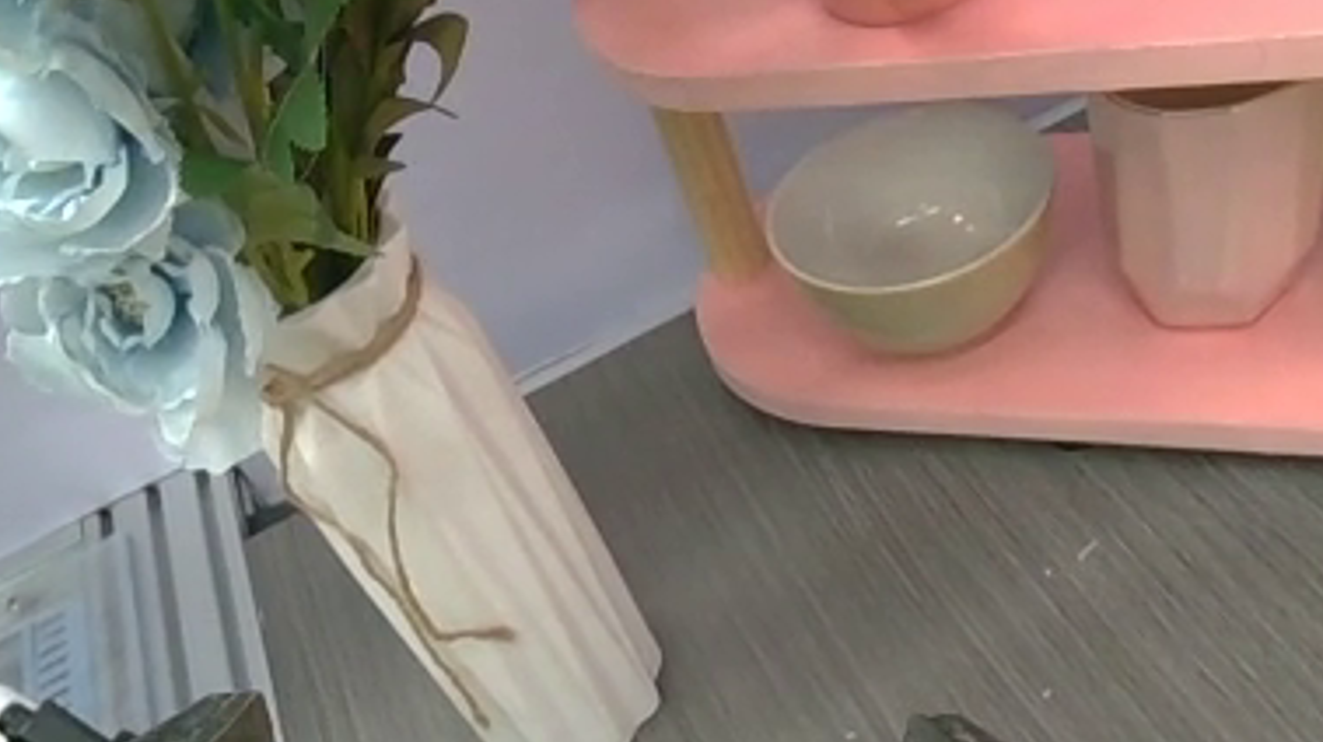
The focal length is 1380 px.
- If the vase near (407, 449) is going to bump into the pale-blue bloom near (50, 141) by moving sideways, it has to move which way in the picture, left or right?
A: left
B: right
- A
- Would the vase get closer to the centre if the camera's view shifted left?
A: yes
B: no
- A
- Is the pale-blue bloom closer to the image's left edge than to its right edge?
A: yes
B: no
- A
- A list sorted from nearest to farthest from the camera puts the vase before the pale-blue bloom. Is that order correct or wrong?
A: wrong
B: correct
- A
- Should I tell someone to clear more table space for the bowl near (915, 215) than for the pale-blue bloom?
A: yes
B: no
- A
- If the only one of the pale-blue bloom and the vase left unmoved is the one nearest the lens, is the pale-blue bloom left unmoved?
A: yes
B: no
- A
